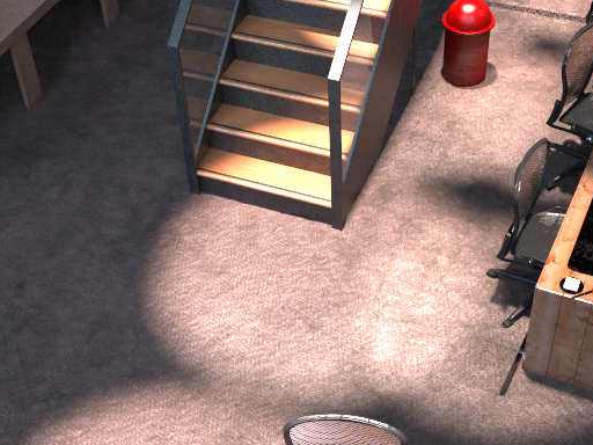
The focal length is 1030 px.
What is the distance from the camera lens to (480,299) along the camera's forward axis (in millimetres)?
6715

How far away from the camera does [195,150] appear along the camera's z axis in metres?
7.44

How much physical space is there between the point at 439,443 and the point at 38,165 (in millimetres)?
3885

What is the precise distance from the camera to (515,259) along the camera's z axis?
6.96m

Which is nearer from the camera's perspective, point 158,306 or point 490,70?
point 158,306

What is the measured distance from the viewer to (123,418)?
6.14 m

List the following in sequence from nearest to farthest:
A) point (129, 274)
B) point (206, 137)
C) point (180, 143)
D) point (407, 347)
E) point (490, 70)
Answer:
1. point (407, 347)
2. point (129, 274)
3. point (206, 137)
4. point (180, 143)
5. point (490, 70)

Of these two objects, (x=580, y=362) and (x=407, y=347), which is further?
(x=407, y=347)

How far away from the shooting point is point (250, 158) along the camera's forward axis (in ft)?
24.8

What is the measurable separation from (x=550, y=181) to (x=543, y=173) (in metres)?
1.11

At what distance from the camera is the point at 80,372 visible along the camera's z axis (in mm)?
6415

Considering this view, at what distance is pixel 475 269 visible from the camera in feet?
22.7

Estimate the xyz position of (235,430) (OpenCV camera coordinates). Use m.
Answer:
(-0.36, 1.23, 6.04)

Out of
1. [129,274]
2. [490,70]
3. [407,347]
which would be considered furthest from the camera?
[490,70]

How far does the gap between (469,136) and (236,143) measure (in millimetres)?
1819

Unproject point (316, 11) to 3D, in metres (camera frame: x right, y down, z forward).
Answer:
(0.14, -1.52, 7.44)

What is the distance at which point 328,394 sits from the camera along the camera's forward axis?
6.21 metres

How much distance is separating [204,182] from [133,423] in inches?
82.6

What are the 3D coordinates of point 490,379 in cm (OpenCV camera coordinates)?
(117, 95, 621)

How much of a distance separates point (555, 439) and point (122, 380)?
2628mm

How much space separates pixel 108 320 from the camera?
6.73 m

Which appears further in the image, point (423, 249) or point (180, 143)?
point (180, 143)

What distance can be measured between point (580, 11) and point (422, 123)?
2.13m
